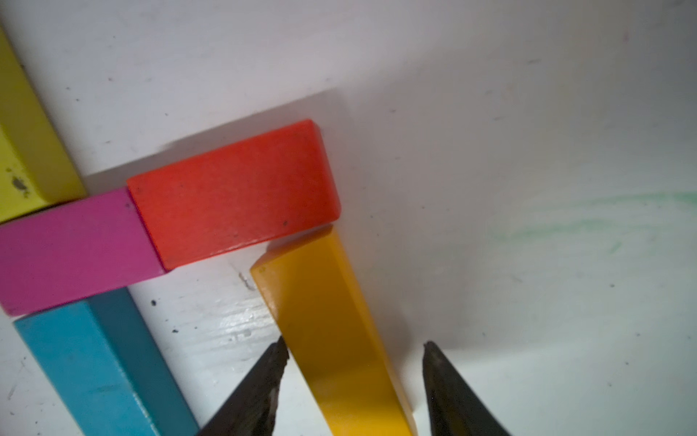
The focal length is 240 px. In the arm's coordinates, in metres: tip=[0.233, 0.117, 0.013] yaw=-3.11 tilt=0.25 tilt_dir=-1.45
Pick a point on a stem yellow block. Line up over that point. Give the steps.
Stem yellow block: at (303, 274)
Going straight down, the gripper lands at: (348, 356)
Error right in the image ≈ -0.014 m
Error up in the image ≈ 0.037 m
Image right, in the arm's axes = (cos(yaw), sin(yaw)) = (cos(-3.11), sin(-3.11)) = (-1.000, -0.032)
Image up, in the arm's axes = (-sin(yaw), cos(yaw)) = (0.032, -1.000)
Move = error right × image right + error up × image up = -0.014 × (-1.000, -0.032) + 0.037 × (0.032, -1.000) = (0.015, -0.037) m
New position = tip + move = (0.233, 0.117) + (0.015, -0.037) = (0.248, 0.080) m
Distance to move = √(0.015² + (-0.037)²) = 0.040 m
Lined up already (within 0.02 m)? 0.040 ≥ 0.02, so no
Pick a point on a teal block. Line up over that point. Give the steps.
Teal block: at (90, 342)
Going straight down, the gripper lands at: (348, 356)
Error right in the image ≈ -0.091 m
Error up in the image ≈ 0.011 m
Image right, in the arm's axes = (cos(yaw), sin(yaw)) = (cos(-3.11), sin(-3.11)) = (-1.000, -0.032)
Image up, in the arm's axes = (-sin(yaw), cos(yaw)) = (0.032, -1.000)
Move = error right × image right + error up × image up = -0.091 × (-1.000, -0.032) + 0.011 × (0.032, -1.000) = (0.091, -0.008) m
New position = tip + move = (0.233, 0.117) + (0.091, -0.008) = (0.324, 0.109) m
Distance to move = √(0.091² + (-0.008)²) = 0.091 m
Lined up already (within 0.02 m)? 0.091 ≥ 0.02, so no
